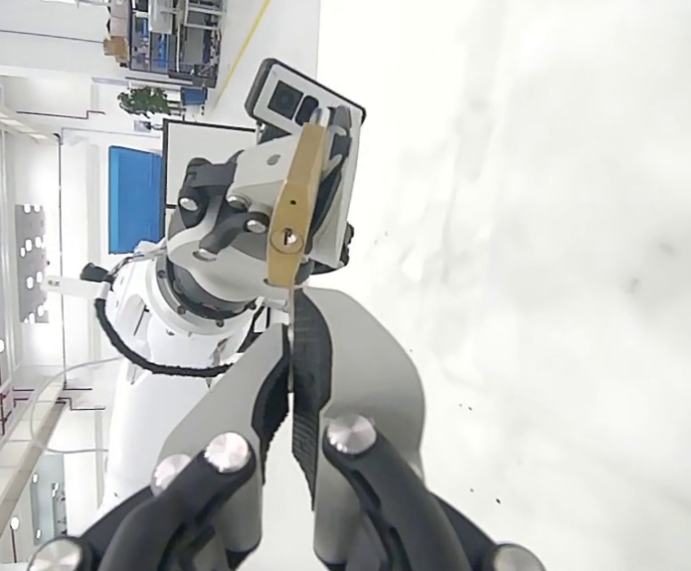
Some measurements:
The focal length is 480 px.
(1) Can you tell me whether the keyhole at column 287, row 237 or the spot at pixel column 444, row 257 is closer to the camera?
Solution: the keyhole at column 287, row 237
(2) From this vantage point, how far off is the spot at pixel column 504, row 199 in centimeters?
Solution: 29.6 centimetres
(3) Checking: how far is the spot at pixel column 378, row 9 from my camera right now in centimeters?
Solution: 45.5 centimetres
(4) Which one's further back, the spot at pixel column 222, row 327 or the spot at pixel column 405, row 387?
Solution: the spot at pixel column 222, row 327
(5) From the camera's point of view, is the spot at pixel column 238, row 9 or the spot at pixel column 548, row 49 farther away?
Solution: the spot at pixel column 238, row 9
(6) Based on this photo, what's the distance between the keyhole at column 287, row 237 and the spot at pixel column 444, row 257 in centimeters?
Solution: 21.2 centimetres
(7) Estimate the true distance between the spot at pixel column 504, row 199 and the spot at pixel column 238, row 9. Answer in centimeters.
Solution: 509.8 centimetres
